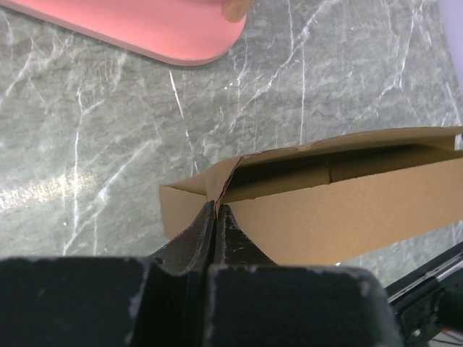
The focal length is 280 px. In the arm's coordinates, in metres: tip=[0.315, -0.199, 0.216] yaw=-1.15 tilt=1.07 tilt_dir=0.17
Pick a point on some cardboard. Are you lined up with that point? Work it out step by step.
Cardboard: at (328, 202)
Where the gripper would land if lowered vertically: (156, 211)
Offset right in the image ≈ 0.083 m
Offset up in the image ≈ 0.007 m
Image right, in the arm's axes = (cos(yaw), sin(yaw)) = (cos(-1.15), sin(-1.15)) = (0.408, -0.913)
Image up, in the arm's axes = (-sin(yaw), cos(yaw)) = (0.913, 0.408)
Move = offset right * image right + offset up * image up = 0.083 * (0.408, -0.913) + 0.007 * (0.913, 0.408) = (0.040, -0.073) m
Goal = tip + move = (0.315, -0.199) + (0.040, -0.073) = (0.355, -0.272) m
Distance to move = sqrt(0.040^2 + (-0.073)^2) = 0.083 m
Lined up (within 0.02 m)? 0.083 >= 0.02, so no
